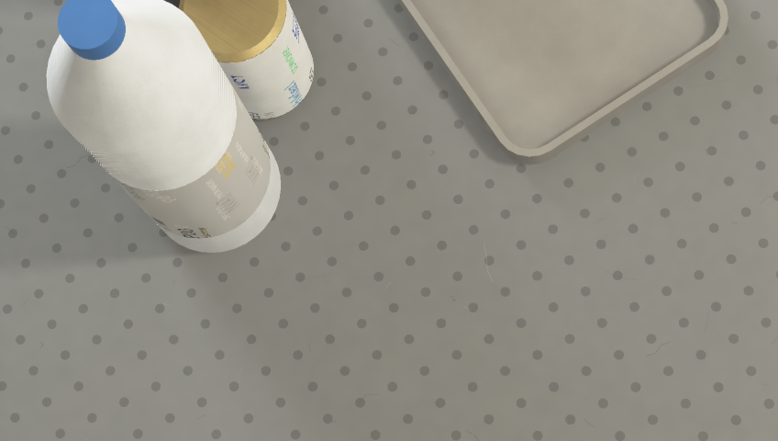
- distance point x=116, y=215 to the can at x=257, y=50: 18 centimetres
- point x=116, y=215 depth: 116 centimetres
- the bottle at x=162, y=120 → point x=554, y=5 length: 35 centimetres
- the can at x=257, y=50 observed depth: 105 centimetres
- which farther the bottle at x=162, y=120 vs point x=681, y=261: Point x=681, y=261
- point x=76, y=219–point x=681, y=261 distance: 39 centimetres
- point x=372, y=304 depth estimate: 113 centimetres
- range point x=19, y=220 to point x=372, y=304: 24 centimetres
